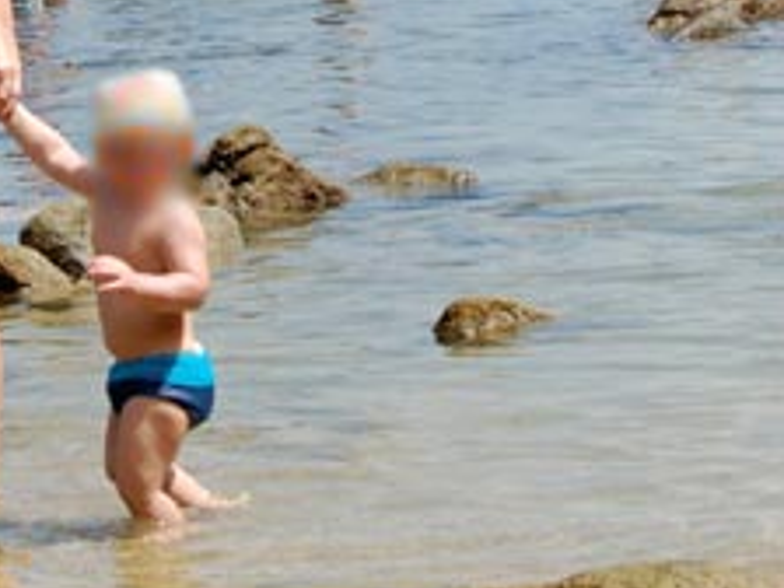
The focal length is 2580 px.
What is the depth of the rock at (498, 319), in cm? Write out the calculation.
Edges: (434, 323), (547, 323)
Real size ≈ 30.5 cm
Size in pixels = 547 − 434 = 113 px
Distance = focal length × real size ÷ size in pixels = 2580 × 30.5 ÷ 113 = 696.4 cm
